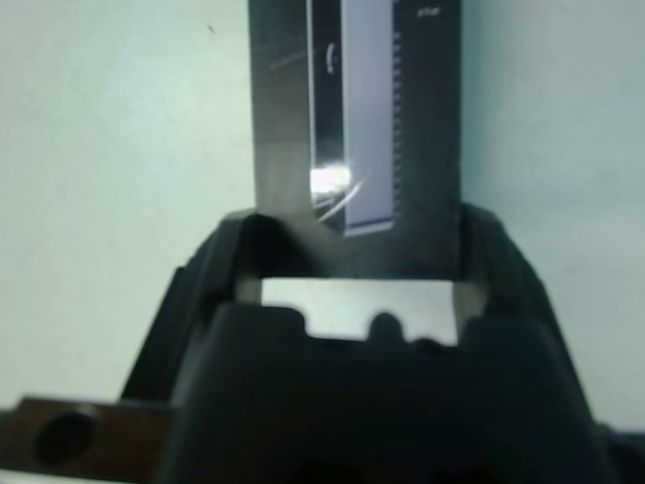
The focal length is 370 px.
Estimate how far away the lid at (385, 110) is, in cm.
10.1
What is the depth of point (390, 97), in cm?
9.8
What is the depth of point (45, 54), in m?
0.163
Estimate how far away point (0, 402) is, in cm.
21.6
